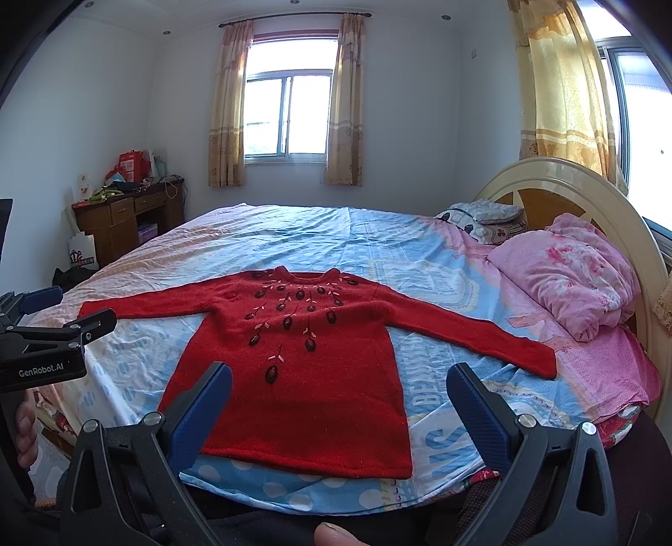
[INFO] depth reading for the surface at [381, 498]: 22.2 centimetres
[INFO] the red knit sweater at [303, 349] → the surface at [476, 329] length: 35.4 centimetres
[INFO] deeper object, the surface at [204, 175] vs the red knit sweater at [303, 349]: The surface at [204, 175]
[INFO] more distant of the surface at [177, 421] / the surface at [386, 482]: The surface at [386, 482]
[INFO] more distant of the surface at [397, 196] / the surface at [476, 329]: The surface at [397, 196]
